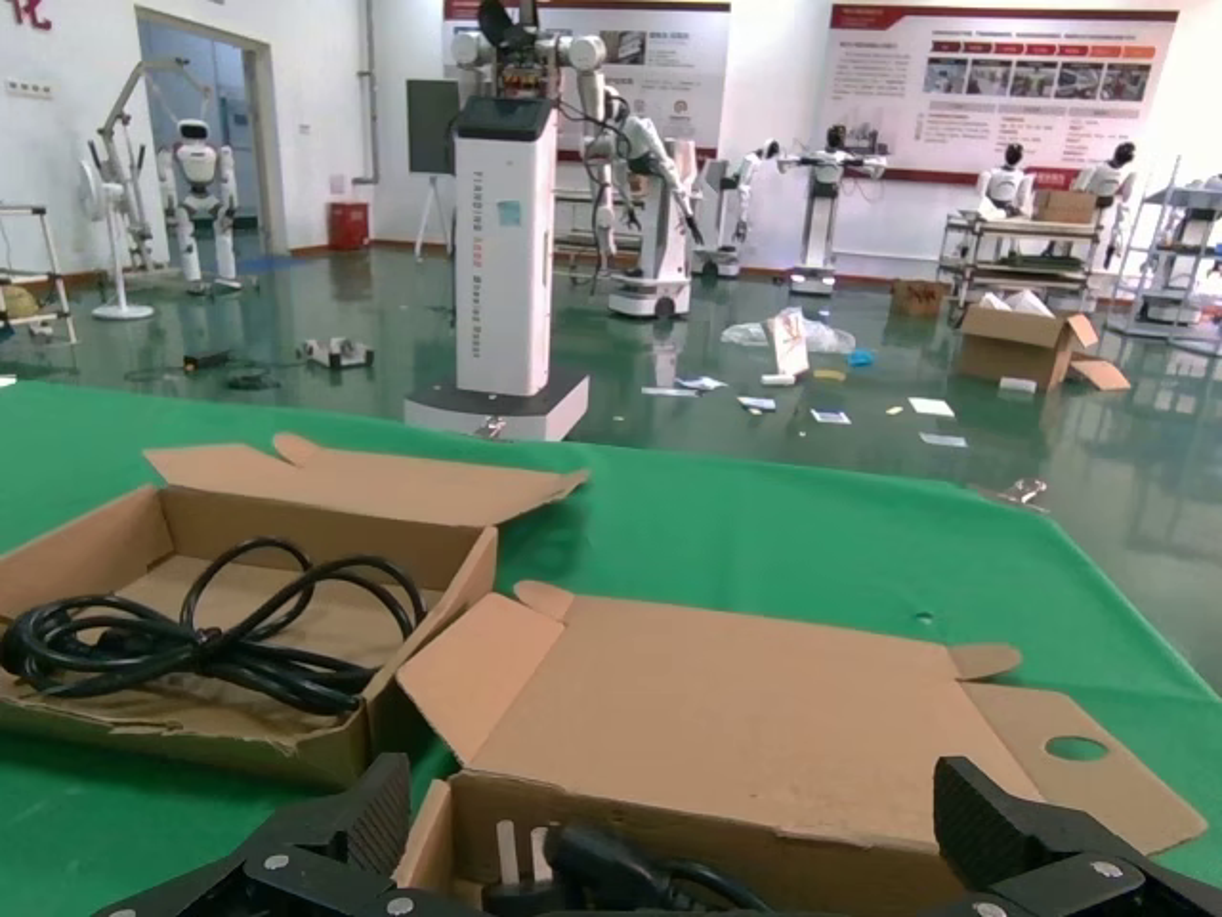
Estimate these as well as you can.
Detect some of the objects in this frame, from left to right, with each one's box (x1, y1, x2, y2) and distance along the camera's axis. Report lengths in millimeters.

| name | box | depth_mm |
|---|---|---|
| open brown cardboard box | [0, 436, 586, 785] | 504 |
| coiled black cable | [0, 537, 426, 714] | 400 |
| white standing fan | [78, 160, 155, 321] | 5002 |
| white humanoid robot | [157, 118, 242, 294] | 5245 |
| red bin | [328, 203, 369, 250] | 7004 |
| open brown cardboard box | [395, 583, 1205, 917] | 322 |
| white humanoid robot | [405, 0, 605, 439] | 2694 |
| red and white poster | [443, 0, 729, 155] | 6440 |
| white humanoid robot | [584, 88, 703, 317] | 5676 |
| white humanoid robot | [695, 139, 781, 279] | 6713 |
| clear plastic bag | [720, 319, 857, 353] | 4954 |
| white humanoid robot | [777, 124, 886, 296] | 6191 |
| red and white poster | [819, 4, 1176, 185] | 6106 |
| open brown cardboard box | [957, 306, 1130, 392] | 4386 |
| white humanoid robot | [976, 143, 1033, 218] | 5689 |
| white humanoid robot | [1056, 141, 1136, 269] | 5426 |

